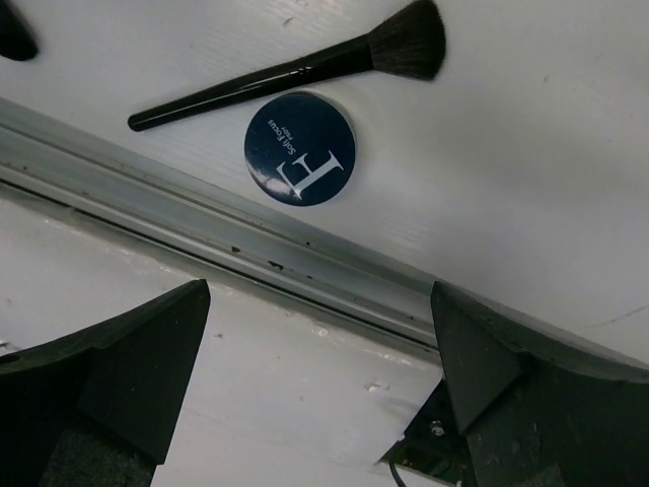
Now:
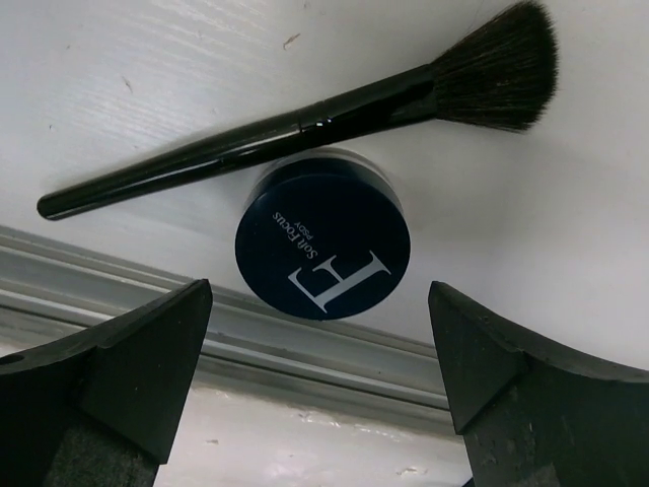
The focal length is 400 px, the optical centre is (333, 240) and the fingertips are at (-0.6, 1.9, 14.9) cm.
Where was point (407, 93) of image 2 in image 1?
[354, 53]
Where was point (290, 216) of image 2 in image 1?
[279, 122]
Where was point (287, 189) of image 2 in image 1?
[278, 105]
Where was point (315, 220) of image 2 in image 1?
[294, 126]
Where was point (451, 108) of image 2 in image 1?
[382, 60]
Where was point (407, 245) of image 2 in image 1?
[353, 148]
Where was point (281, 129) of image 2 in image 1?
[278, 72]
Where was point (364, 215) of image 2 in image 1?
[325, 124]
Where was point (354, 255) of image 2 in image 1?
[319, 153]
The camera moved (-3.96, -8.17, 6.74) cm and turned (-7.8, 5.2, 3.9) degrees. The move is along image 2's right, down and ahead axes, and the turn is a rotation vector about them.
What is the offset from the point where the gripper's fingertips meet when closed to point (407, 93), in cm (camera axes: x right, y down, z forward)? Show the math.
Same point in image 1: (354, 53)
Lens distortion: small
With the camera's turn undone = (354, 53) rotated by (7.8, -5.2, -3.9) degrees = (302, -18)
Parallax in y = -18 − 93 = -111 px
Pixels from centre = -18 − 240 = -258 px
Depth = (focal length × move down − pixels from centre × move ahead) ÷ parallax = (400 × (-8.17) − (-258) × 6.74) ÷ (-111) = (-3268 − (-1738.92)) ÷ (-111) = -1529.08 ÷ (-111) = 13.8 cm
Right of the camera = (x − centre x) × depth ÷ focal length = (407 − 333) × 13.8 ÷ 400 = 2.6 cm
Down from the camera = (y − centre y) × depth ÷ focal length = (93 − 240) × 13.8 ÷ 400 = -5.1 cm
Offset = (right, down, depth) − fingertips = (2.6, -5.1, 13.8) − (-0.6, 1.9, 14.9) = (3.2, -7.0, -1.1) cm
Between the fingers? no
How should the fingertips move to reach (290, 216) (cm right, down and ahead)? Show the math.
Same point in image 1: (279, 122)
Lens distortion: small
With the camera's turn undone = (279, 122) rotated by (7.8, -5.2, -3.9) degrees = (227, 63)
Parallax in y = 63 − 216 = -153 px
Pixels from centre = 63 − 240 = -177 px
Depth = (focal length × move down − pixels from centre × move ahead) ÷ parallax = (400 × (-8.17) − (-177) × 6.74) ÷ (-153) = (-3268 − (-1192.98)) ÷ (-153) = -2075.02 ÷ (-153) = 13.6 cm
Right of the camera = (x − centre x) × depth ÷ focal length = (290 − 333) × 13.6 ÷ 400 = -1.5 cm
Down from the camera = (y − centre y) × depth ÷ focal length = (216 − 240) × 13.6 ÷ 400 = -0.8 cm
Offset = (right, down, depth) − fingertips = (-1.5, -0.8, 13.6) − (-0.6, 1.9, 14.9) = (-0.9, -2.7, -1.3) cm
Between the fingers? no
